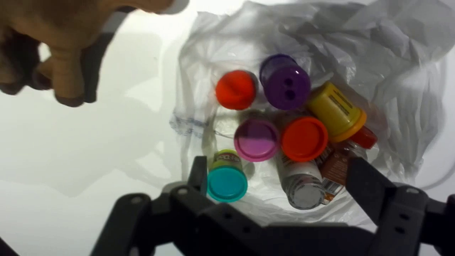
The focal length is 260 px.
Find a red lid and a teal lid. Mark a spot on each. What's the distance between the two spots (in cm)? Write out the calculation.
Red lid: pixel (364, 137), depth: about 29.1 cm
Teal lid: pixel (226, 180), depth: about 30.9 cm
Difference in the image plane: about 16.2 cm
Depth difference = 30.9 - 29.1 = 1.8 cm
Total distance = sqrt(difference in the image plane^2 + depth difference^2) = sqrt(16.2^2 + 1.8^2) = 16.3 cm
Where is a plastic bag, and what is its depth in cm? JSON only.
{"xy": [371, 46], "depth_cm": 27.9}
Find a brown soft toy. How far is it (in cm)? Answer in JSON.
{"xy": [64, 22], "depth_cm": 23.5}
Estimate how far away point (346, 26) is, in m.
0.28
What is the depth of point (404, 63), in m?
0.27
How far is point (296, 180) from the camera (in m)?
0.29
